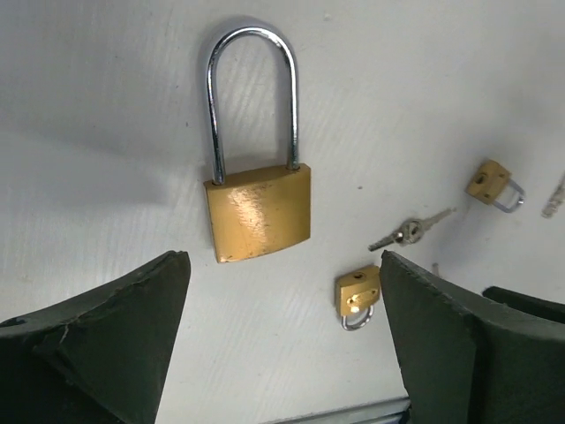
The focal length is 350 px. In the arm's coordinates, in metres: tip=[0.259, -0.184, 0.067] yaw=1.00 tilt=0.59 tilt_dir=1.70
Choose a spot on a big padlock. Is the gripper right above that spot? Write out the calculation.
Big padlock: at (258, 207)
Where the gripper would land: (251, 219)
Gap right in the picture ≈ 0.003 m
Gap up in the picture ≈ 0.006 m
Picture right, in the arm's axes = (cos(yaw), sin(yaw)) = (cos(1.00), sin(1.00)) = (0.540, 0.841)
Picture up, in the arm's axes = (-sin(yaw), cos(yaw)) = (-0.841, 0.540)
Move = gap right × picture right + gap up × picture up = 0.003 × (0.540, 0.841) + 0.006 × (-0.841, 0.540) = (-0.003, 0.006) m
Goal = tip + move = (0.259, -0.184) + (-0.003, 0.006) = (0.256, -0.178) m
Distance to move = √((-0.003)² + 0.006²) = 0.007 m
Lined up (within 0.02 m)? 0.007 < 0.02, so yes
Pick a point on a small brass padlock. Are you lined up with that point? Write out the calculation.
Small brass padlock: at (357, 287)
Where the gripper would land: (251, 219)
Gap right in the picture ≈ 0.080 m
Gap up in the picture ≈ -0.080 m
Picture right, in the arm's axes = (cos(yaw), sin(yaw)) = (cos(1.00), sin(1.00)) = (0.540, 0.841)
Picture up, in the arm's axes = (-sin(yaw), cos(yaw)) = (-0.841, 0.540)
Move = gap right × picture right + gap up × picture up = 0.080 × (0.540, 0.841) + (-0.080) × (-0.841, 0.540) = (0.110, 0.024) m
Goal = tip + move = (0.259, -0.184) + (0.110, 0.024) = (0.369, -0.160) m
Distance to move = √(0.110² + 0.024²) = 0.113 m
Lined up (within 0.02 m)? 0.113 ≥ 0.02, so no
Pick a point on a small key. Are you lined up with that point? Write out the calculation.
Small key: at (412, 229)
Where the gripper would land: (251, 219)
Gap right in the picture ≈ 0.131 m
Gap up in the picture ≈ -0.048 m
Picture right, in the arm's axes = (cos(yaw), sin(yaw)) = (cos(1.00), sin(1.00)) = (0.540, 0.841)
Picture up, in the arm's axes = (-sin(yaw), cos(yaw)) = (-0.841, 0.540)
Move = gap right × picture right + gap up × picture up = 0.131 × (0.540, 0.841) + (-0.048) × (-0.841, 0.540) = (0.111, 0.084) m
Goal = tip + move = (0.259, -0.184) + (0.111, 0.084) = (0.370, -0.100) m
Distance to move = √(0.111² + 0.084²) = 0.139 m
Lined up (within 0.02 m)? 0.139 ≥ 0.02, so no
